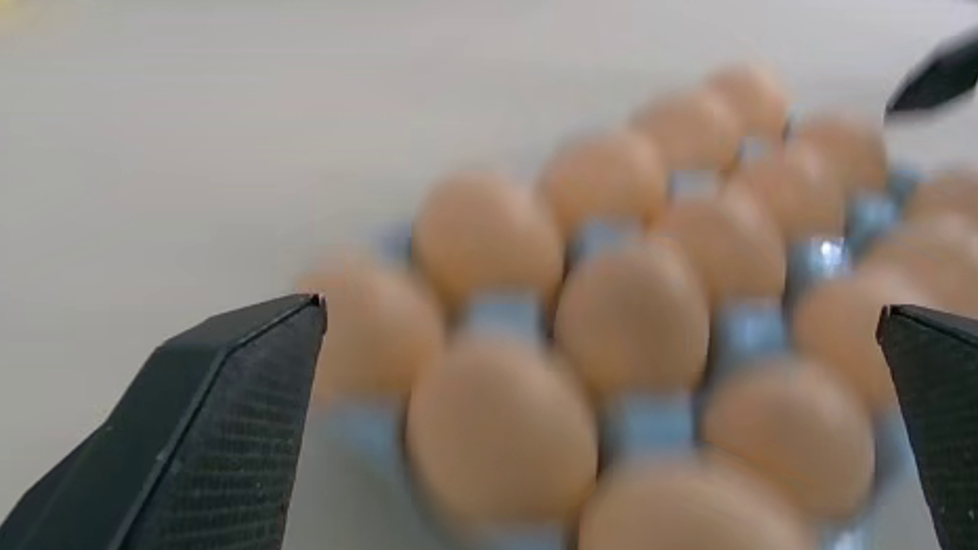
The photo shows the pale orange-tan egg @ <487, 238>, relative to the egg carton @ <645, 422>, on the left.
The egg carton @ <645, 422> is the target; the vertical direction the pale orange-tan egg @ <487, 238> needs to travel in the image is down.
